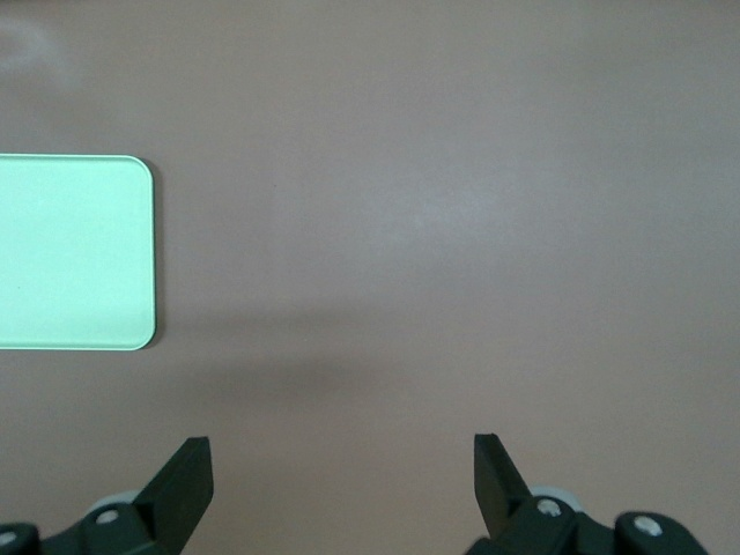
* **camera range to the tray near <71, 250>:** 24.0in.
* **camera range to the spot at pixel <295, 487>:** 24.9in.
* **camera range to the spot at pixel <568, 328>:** 24.4in.
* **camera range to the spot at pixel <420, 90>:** 23.7in.
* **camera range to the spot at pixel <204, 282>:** 24.2in.
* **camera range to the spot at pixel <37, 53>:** 23.5in.
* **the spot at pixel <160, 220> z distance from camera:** 24.1in.
